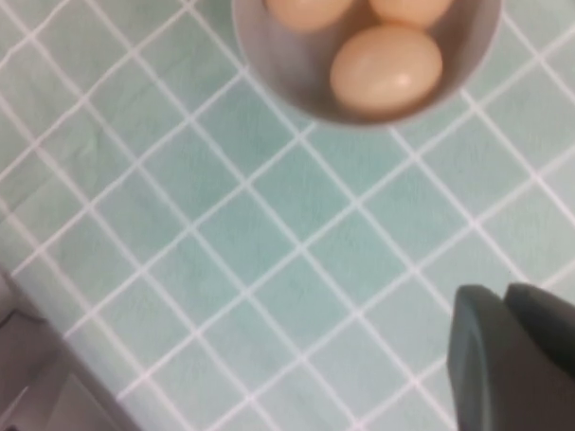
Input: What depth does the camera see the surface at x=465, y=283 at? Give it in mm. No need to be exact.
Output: 308 millimeters
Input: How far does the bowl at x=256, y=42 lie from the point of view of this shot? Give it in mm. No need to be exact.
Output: 282 millimeters
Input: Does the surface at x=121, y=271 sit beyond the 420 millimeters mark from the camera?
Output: Nope
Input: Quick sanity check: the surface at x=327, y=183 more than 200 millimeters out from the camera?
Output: Yep
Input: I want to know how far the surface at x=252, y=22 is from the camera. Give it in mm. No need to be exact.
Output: 281 millimeters
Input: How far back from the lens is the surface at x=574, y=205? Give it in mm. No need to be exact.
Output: 302 millimeters
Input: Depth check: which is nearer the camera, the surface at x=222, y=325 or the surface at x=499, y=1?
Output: The surface at x=499, y=1
